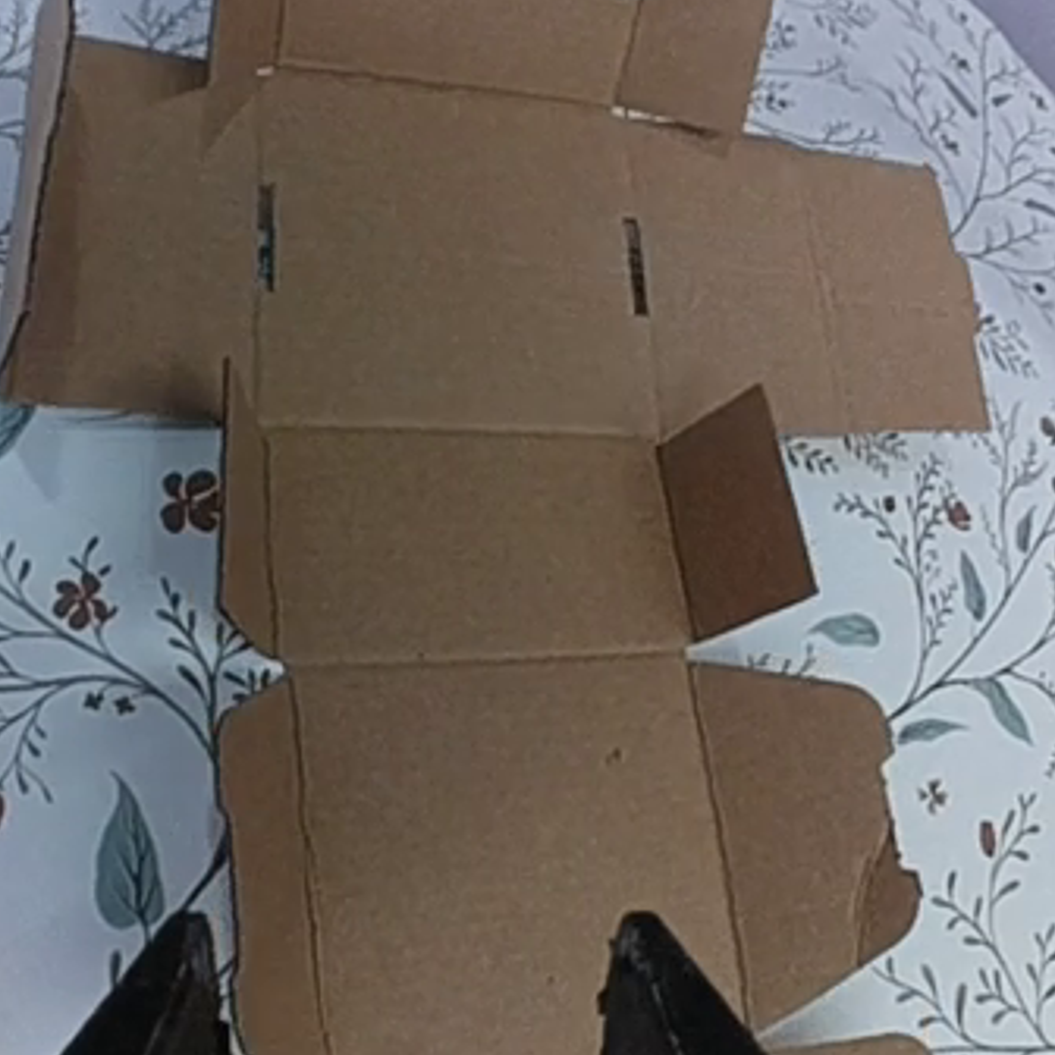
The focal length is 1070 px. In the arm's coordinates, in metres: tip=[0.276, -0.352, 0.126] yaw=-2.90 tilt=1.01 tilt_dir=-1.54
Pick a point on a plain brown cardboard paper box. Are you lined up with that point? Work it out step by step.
Plain brown cardboard paper box: at (507, 309)
Going straight down, the gripper lands at: (216, 977)
Offset right in the picture ≈ 0.062 m
Offset up in the picture ≈ 0.166 m
Picture right, in the arm's axes = (cos(yaw), sin(yaw)) = (cos(-2.90), sin(-2.90)) = (-0.971, -0.239)
Picture up, in the arm's axes = (-sin(yaw), cos(yaw)) = (0.239, -0.971)
Move = offset right * picture right + offset up * picture up = 0.062 * (-0.971, -0.239) + 0.166 * (0.239, -0.971) = (-0.021, -0.176) m
New position = tip + move = (0.276, -0.352) + (-0.021, -0.176) = (0.255, -0.528) m
Distance to move = sqrt((-0.021)^2 + (-0.176)^2) = 0.177 m
Lined up (within 0.02 m)? 0.177 >= 0.02, so no
